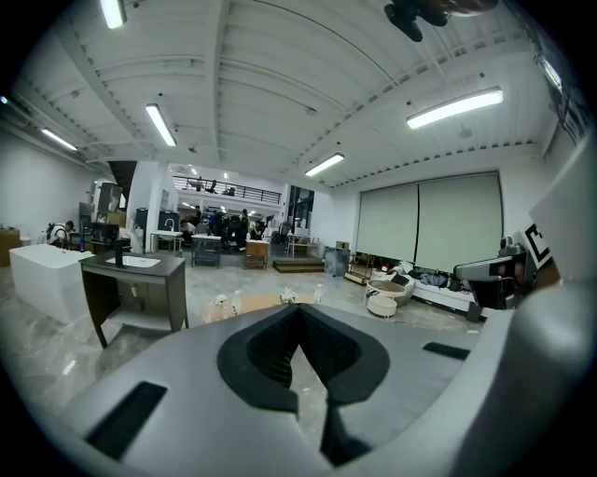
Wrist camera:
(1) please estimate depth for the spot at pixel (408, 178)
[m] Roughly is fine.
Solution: Around 2.6 metres.
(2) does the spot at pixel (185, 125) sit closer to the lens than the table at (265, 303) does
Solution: Nope.
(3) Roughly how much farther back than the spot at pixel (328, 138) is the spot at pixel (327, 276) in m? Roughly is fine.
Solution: Around 1.7 metres.
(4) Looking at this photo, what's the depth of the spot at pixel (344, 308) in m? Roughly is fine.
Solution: Around 2.0 metres.
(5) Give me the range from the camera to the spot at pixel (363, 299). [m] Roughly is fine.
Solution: Around 2.4 metres.
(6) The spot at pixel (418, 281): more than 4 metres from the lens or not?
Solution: Nope.
